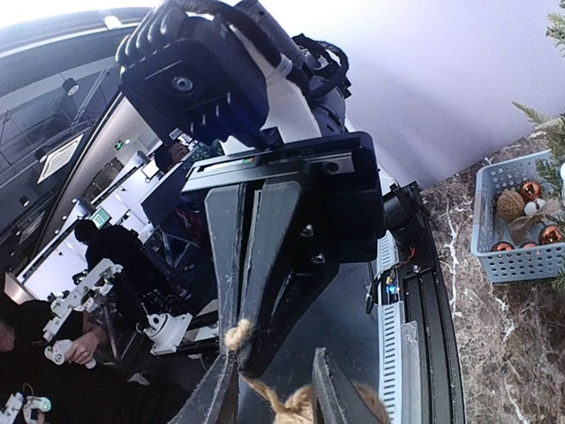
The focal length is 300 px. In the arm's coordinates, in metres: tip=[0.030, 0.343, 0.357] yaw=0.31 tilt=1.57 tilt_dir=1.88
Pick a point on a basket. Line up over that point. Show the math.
Basket: pixel (536, 262)
Going straight down, the gripper lands: below the image
Offset right in the image ≈ 0.221 m
Offset up in the image ≈ 0.182 m
Image right, in the arm's axes = (cos(yaw), sin(yaw)) = (cos(0.31), sin(0.31)) = (0.952, 0.305)
Image up, in the arm's axes = (-sin(yaw), cos(yaw)) = (-0.305, 0.952)
Move = offset right · image right + offset up · image up = 0.221 · (0.952, 0.305) + 0.182 · (-0.305, 0.952) = (0.155, 0.241) m
Target = tip + move = (0.030, 0.343) + (0.155, 0.241) = (0.185, 0.584) m
Distance to move = √(0.155² + 0.241²) = 0.287 m
Lined up already (within 0.02 m)? 0.287 ≥ 0.02, so no
